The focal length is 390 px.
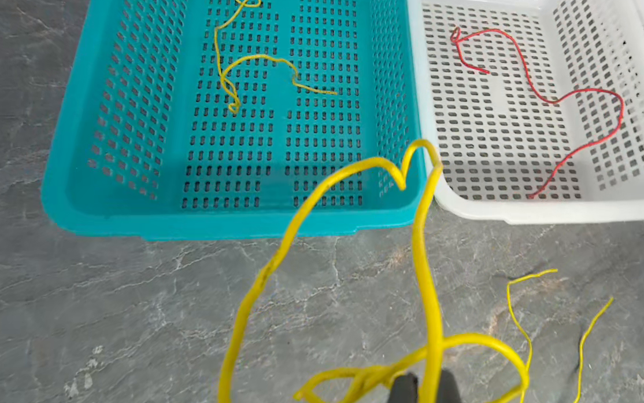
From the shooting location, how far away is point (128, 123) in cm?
36.5

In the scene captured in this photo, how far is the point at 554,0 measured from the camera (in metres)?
0.456

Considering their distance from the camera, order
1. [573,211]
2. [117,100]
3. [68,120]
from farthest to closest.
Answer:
[117,100], [68,120], [573,211]

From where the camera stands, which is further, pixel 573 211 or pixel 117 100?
pixel 117 100

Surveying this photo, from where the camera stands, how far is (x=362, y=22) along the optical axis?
0.464 metres

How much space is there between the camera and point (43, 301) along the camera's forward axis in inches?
15.20

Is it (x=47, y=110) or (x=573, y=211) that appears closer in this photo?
(x=573, y=211)

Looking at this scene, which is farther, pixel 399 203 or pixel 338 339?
pixel 338 339

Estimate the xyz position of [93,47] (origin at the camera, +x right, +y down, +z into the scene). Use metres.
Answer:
(-0.162, -0.109, 0.334)

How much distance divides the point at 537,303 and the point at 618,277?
106 millimetres

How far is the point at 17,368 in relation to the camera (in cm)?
37.1

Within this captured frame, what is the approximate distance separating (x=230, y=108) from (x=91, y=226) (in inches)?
7.05

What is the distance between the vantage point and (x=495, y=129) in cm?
41.8

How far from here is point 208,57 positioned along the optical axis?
45.3cm

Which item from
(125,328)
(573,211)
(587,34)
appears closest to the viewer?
(573,211)

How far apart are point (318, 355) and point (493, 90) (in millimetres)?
333

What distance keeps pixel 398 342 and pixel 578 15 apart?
42.6cm

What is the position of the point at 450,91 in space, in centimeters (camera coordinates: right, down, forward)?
(15.1, -12.1, 43.2)

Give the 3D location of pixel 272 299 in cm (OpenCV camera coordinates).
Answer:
(-3.9, 8.1, 37.9)

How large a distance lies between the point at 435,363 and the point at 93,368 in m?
0.354

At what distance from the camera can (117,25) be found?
14.06 inches

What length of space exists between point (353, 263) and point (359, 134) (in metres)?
0.130

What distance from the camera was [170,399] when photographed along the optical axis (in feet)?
1.179
